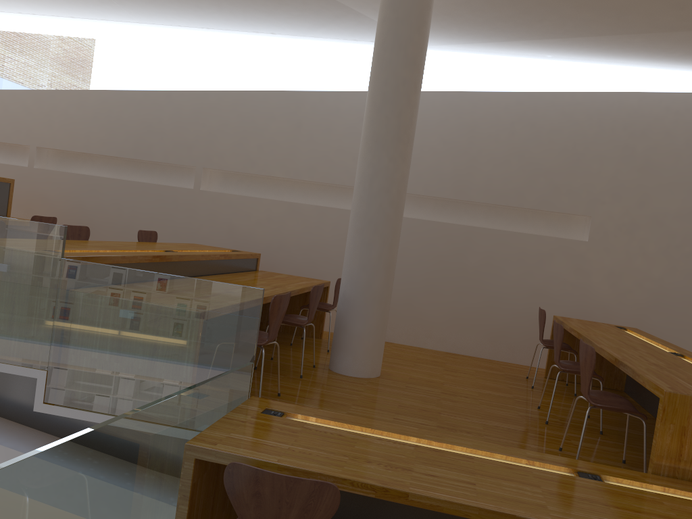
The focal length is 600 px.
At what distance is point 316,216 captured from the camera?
22.0ft

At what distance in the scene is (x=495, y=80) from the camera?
6.46m

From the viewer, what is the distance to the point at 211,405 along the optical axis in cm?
262

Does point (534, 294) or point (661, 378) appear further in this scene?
point (534, 294)

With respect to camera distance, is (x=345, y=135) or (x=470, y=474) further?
(x=345, y=135)

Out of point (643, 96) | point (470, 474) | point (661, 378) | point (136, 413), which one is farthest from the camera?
point (643, 96)

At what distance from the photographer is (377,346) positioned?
15.7ft

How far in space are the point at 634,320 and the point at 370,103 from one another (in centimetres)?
359

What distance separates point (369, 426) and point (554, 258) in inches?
162

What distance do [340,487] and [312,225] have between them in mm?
4729

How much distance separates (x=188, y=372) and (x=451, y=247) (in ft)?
13.0

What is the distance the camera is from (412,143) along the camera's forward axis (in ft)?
15.7

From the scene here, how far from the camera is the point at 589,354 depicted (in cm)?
323

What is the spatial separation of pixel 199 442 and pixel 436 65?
17.5 ft

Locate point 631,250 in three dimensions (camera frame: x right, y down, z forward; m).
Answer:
(2.91, -0.09, 6.12)

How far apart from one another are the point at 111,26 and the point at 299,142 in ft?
9.26

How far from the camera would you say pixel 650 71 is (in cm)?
617

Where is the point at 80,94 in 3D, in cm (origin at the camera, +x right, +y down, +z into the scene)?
(-320, -199, 723)

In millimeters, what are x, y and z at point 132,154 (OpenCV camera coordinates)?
(-2532, -1248, 7117)

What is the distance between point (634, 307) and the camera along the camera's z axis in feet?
20.1

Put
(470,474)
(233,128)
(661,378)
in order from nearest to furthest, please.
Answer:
(470,474) < (661,378) < (233,128)

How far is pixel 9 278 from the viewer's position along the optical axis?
124 inches
